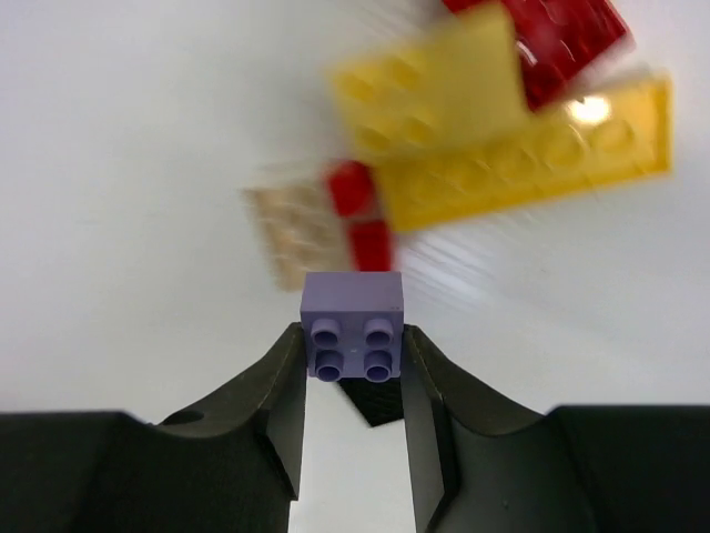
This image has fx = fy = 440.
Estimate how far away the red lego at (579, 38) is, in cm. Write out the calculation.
Physical size ~ 2.9 cm
Opposite edges: (520, 54), (625, 26)
Size in pixels = sqrt((625 - 520)**2 + (54 - 26)**2) = 109 px
Depth = focal length * physical size / size in pixels = 440 * 2.9 / 109 = 11.7 cm
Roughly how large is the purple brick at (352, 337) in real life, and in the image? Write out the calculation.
Physical size ~ 3.4 cm
Opposite edges: (352, 272), (352, 376)
Size in pixels = 376 - 272 = 104 px
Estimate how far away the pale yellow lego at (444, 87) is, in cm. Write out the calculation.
Physical size ~ 5.3 cm
Opposite edges: (345, 125), (518, 60)
Size in pixels = sqrt((518 - 345)**2 + (125 - 60)**2) = 185 px
Depth = focal length * physical size / size in pixels = 440 * 5.3 / 185 = 12.6 cm
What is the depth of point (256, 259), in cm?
19.9
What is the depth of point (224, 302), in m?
0.21
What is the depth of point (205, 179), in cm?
18.3
